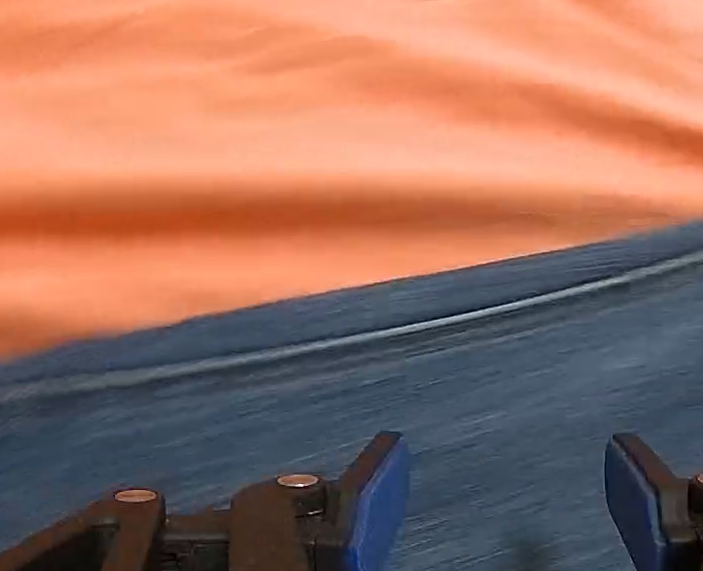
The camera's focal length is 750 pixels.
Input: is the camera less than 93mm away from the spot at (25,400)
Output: No
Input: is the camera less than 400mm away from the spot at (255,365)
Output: Yes
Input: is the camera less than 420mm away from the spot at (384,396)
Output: Yes
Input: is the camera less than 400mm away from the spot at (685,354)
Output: Yes
